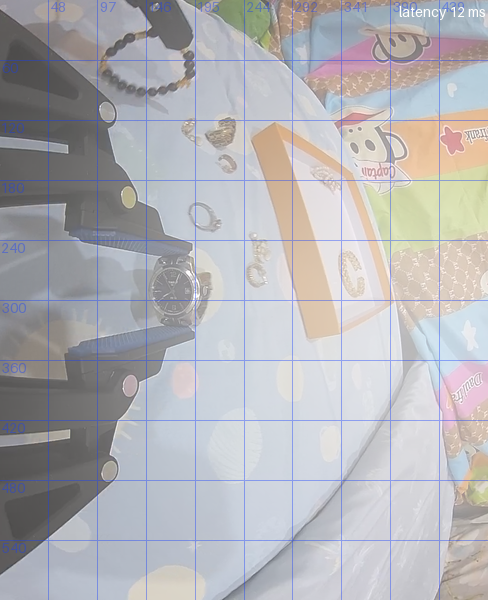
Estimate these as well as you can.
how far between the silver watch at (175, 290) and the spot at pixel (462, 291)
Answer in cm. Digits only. 59.3
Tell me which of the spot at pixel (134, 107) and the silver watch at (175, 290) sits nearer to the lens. silver watch at (175, 290)
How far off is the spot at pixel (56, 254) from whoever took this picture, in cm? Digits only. 11.7
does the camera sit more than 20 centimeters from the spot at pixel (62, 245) no
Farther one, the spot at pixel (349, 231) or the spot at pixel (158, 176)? spot at pixel (349, 231)
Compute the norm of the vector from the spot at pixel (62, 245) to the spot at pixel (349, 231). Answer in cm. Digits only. 36.5
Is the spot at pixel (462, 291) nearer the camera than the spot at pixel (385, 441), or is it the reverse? spot at pixel (385, 441)
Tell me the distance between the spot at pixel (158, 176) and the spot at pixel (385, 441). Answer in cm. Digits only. 34.5
